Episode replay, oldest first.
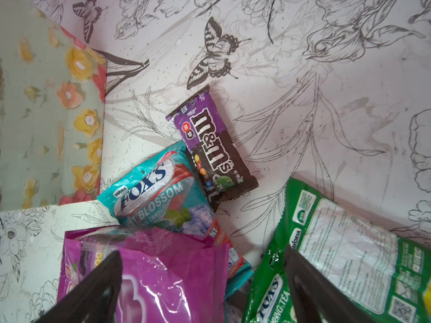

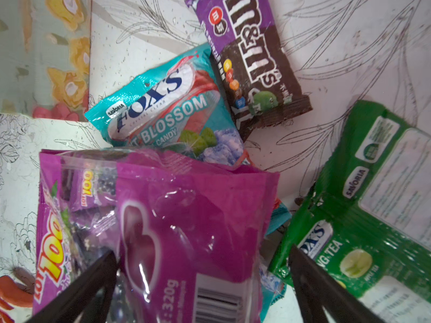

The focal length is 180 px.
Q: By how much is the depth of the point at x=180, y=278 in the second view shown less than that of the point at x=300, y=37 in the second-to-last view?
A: 12.3 centimeters
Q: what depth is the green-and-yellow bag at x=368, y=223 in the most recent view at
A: 11.9 centimeters
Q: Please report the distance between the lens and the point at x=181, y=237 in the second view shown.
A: 8.2 centimeters
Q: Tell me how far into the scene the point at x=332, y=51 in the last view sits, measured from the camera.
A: 14.4 centimeters
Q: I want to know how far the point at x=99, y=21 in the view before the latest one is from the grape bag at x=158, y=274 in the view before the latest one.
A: 38.2 centimeters
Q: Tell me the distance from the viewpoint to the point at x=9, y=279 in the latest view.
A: 25.4 centimeters
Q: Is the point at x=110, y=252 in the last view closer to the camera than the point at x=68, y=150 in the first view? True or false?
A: true
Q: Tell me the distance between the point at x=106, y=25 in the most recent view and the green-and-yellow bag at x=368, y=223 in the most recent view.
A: 28.5 centimeters
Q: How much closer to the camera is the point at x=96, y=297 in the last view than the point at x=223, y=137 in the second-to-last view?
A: 12.6 centimeters
